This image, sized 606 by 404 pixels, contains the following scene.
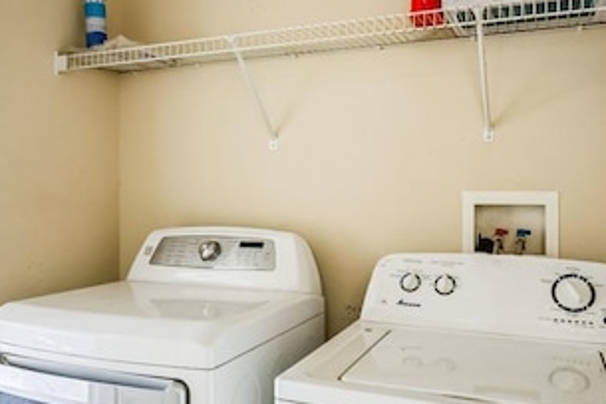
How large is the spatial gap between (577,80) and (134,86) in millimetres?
1581

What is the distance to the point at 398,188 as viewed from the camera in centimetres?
184

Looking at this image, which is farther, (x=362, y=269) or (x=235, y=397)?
(x=362, y=269)

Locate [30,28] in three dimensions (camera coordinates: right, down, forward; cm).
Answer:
(-90, -56, 183)

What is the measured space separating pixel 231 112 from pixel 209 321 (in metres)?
0.98

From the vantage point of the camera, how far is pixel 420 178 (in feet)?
5.94

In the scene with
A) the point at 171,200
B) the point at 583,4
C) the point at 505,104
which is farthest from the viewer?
the point at 171,200

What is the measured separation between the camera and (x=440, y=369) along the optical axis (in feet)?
3.88

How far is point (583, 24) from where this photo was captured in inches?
64.5

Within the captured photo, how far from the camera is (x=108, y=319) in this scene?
1.32 meters

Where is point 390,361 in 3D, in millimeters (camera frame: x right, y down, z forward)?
(195, 361, 1245)

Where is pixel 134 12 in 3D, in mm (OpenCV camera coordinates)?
(-682, -751, 2245)

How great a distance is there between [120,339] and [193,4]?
1.39 m

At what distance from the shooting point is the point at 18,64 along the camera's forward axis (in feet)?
5.85

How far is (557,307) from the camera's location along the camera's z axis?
1.45m

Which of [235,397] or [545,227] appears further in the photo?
[545,227]

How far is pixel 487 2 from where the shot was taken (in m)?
1.46

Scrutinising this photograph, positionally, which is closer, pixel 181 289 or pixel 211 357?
pixel 211 357

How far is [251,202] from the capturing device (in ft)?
6.67

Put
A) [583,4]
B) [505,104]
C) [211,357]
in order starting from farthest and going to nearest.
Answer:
[505,104], [583,4], [211,357]

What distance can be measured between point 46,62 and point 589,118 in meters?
1.73

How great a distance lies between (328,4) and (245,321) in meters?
1.16

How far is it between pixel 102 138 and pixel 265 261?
866 millimetres
